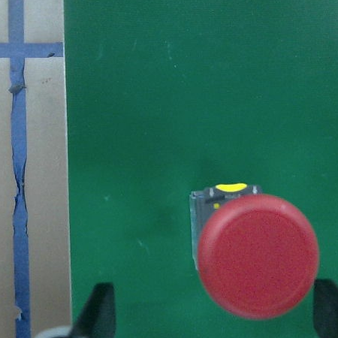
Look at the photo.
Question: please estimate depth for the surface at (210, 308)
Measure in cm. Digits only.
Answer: 17.8

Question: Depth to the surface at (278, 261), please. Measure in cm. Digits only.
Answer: 13.5

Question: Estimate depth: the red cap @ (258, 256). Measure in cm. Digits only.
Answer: 13.5

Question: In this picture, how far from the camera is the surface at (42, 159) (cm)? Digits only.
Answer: 24.4

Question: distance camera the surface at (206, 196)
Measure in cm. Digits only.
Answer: 17.2

